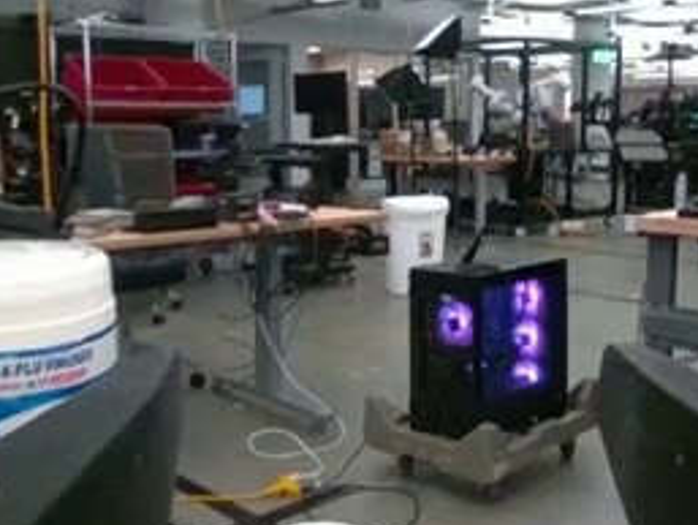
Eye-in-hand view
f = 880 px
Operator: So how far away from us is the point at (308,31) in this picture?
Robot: Looking through the camera, the point at (308,31) is about 5.35 metres away.
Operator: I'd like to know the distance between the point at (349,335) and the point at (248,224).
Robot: The distance separating the point at (349,335) and the point at (248,224) is roughly 1.12 metres.
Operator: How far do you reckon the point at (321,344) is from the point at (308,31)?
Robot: The point at (321,344) and the point at (308,31) are 2.50 metres apart.
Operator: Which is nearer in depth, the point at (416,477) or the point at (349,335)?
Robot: Of the point at (416,477) and the point at (349,335), the shallower in depth is the point at (416,477).
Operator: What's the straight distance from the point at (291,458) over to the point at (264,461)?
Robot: The estimated distance from the point at (264,461) to the point at (291,458) is 0.07 metres.
